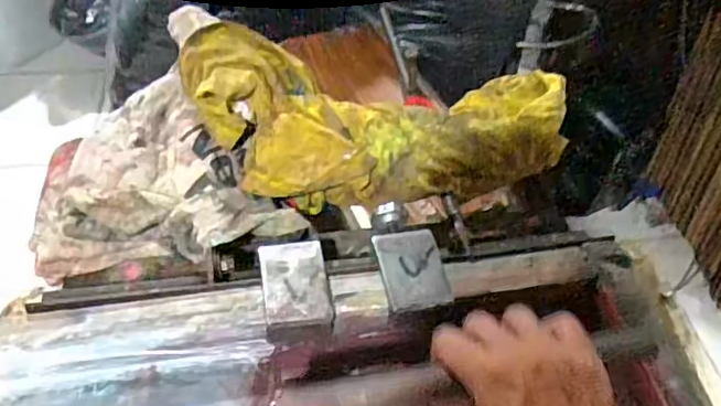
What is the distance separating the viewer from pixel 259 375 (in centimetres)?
51.3

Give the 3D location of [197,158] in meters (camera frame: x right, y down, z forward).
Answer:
(-0.148, -0.041, 0.578)

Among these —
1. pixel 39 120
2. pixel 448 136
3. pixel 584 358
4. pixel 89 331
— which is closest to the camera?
pixel 584 358

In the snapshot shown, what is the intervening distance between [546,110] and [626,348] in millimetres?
240

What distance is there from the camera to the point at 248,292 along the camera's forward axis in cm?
52.6

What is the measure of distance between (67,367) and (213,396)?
0.375ft

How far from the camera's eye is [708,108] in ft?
4.439

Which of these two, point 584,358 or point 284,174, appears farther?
point 284,174

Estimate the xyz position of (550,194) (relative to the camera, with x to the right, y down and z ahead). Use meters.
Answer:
(0.531, -0.023, 1.773)

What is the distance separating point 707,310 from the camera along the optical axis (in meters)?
1.447

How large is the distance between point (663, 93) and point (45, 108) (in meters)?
1.615

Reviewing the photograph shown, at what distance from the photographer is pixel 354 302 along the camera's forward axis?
0.520 m

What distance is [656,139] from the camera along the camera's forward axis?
1.504 metres

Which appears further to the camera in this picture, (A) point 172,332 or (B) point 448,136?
(B) point 448,136

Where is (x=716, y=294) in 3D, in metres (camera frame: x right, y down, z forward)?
(0.797, 0.204, 1.422)

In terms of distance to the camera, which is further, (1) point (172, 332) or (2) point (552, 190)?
(2) point (552, 190)

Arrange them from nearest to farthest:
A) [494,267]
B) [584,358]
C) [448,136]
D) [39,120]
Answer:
1. [584,358]
2. [494,267]
3. [448,136]
4. [39,120]

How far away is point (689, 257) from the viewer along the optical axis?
1523mm

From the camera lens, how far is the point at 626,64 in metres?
1.511

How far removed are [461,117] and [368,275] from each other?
0.193m

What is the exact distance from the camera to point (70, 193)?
0.574 meters

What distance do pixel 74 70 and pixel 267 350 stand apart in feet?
5.059

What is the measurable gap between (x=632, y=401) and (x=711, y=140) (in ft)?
3.524
